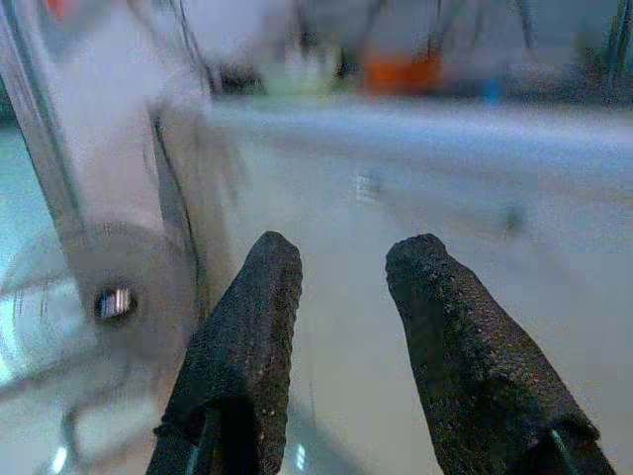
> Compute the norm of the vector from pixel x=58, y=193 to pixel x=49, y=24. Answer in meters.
Approximately 0.419 metres.
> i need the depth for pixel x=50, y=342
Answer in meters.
Approximately 0.959 metres.
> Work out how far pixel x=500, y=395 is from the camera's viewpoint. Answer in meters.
Approximately 0.057 metres.
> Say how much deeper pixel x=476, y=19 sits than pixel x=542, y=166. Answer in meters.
Approximately 0.522 metres.
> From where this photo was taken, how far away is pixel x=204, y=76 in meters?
Approximately 1.096 metres.
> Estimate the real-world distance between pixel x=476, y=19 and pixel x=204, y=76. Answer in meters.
Approximately 0.697 metres.
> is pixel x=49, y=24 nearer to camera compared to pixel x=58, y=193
Yes.
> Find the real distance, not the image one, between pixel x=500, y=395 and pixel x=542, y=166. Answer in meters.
Approximately 0.319 metres.
